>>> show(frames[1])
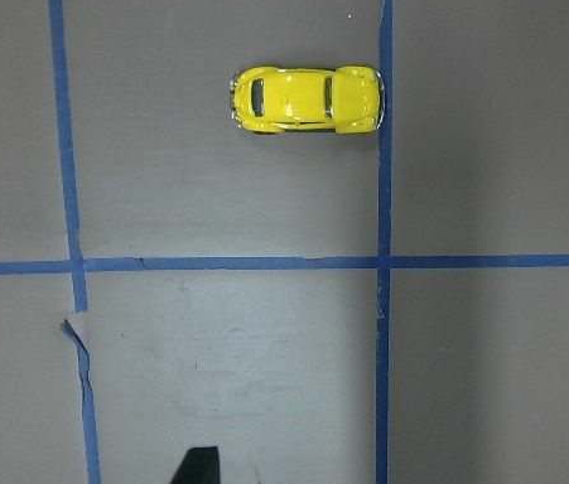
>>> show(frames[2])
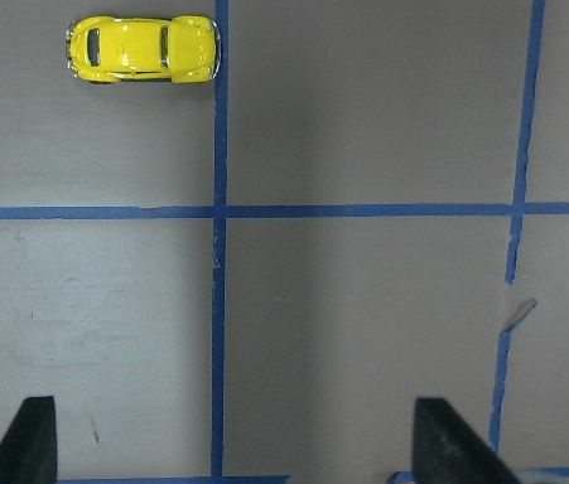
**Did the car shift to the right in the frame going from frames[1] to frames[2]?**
no

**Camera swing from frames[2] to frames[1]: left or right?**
left

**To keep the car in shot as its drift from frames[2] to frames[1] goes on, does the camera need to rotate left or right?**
right

